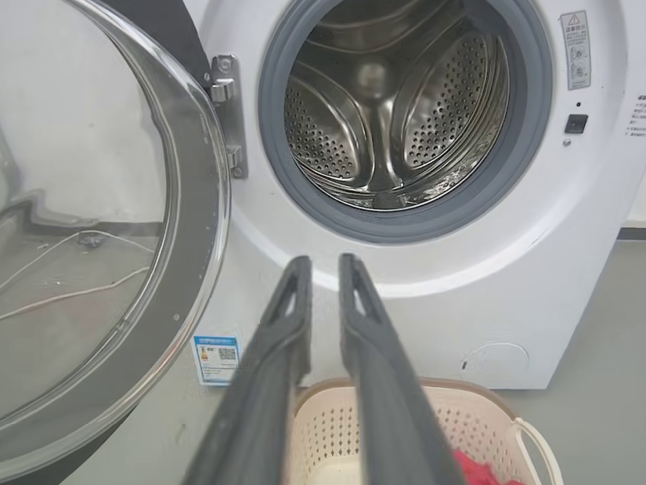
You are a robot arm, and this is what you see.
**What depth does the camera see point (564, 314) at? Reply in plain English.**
The camera is 56.9cm from point (564, 314).

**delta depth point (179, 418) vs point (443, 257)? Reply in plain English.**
Around 10.5cm, I think.

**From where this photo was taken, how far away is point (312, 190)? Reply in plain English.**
Roughly 50.0cm.

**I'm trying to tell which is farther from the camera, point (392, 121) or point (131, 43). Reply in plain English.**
Point (392, 121) is farther.

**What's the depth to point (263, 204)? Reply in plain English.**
Roughly 51.0cm.

